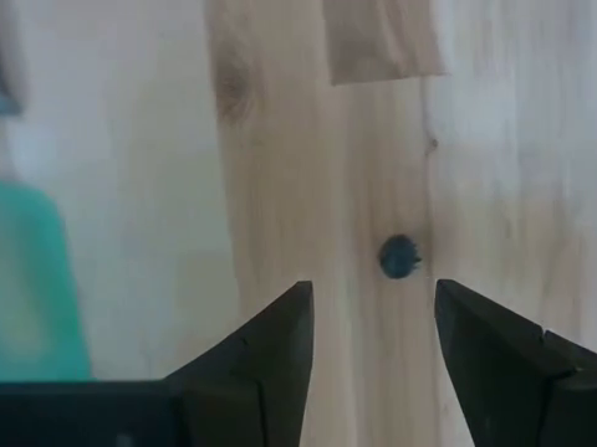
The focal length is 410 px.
### Is the gripper going to be short of the small berry even after moving 0.075 m in the direction it points?
A: No
B: Yes
A: No

### is it lined up with the small berry within 0.03 m or not
A: Yes
B: No
A: Yes

